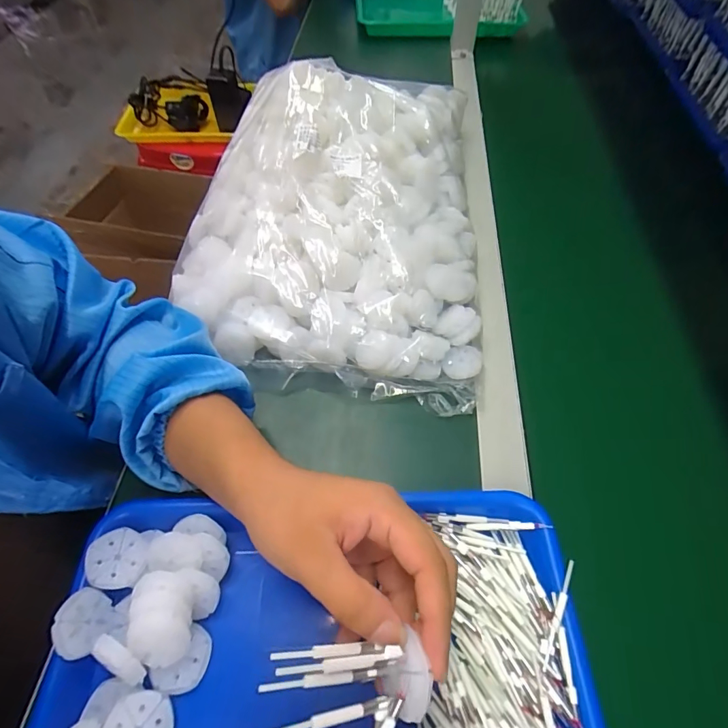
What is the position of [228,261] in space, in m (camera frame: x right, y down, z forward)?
(-0.135, -0.102, 0.429)

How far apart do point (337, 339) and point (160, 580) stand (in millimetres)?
224

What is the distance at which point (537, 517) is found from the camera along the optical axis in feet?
1.027

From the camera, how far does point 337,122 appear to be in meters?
0.500

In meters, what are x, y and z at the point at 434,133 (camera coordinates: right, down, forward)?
(0.086, -0.281, 0.523)

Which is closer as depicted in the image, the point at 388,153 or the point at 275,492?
the point at 275,492

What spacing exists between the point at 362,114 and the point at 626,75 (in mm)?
749

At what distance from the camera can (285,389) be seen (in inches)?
16.00

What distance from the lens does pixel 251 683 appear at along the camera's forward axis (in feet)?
0.922

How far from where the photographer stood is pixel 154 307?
0.371 m

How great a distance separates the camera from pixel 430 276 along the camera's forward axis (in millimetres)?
430

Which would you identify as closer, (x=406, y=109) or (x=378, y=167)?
(x=378, y=167)

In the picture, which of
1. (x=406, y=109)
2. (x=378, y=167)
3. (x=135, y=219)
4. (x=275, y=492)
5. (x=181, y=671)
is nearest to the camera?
(x=275, y=492)

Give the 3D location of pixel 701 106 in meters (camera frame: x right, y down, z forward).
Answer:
(0.530, -0.405, 0.675)

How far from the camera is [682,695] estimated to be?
592 mm

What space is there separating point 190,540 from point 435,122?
51.3cm

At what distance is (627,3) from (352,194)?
1029mm

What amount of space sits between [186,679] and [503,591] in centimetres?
21.3

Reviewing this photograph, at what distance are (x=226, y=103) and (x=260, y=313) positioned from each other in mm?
750

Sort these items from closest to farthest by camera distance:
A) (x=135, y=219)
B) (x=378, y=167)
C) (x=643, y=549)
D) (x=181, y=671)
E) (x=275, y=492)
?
(x=275, y=492) < (x=181, y=671) < (x=378, y=167) < (x=643, y=549) < (x=135, y=219)

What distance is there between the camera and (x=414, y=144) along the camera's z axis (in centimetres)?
51.6

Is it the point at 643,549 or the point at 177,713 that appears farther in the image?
the point at 643,549

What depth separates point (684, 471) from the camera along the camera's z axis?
2.203 ft
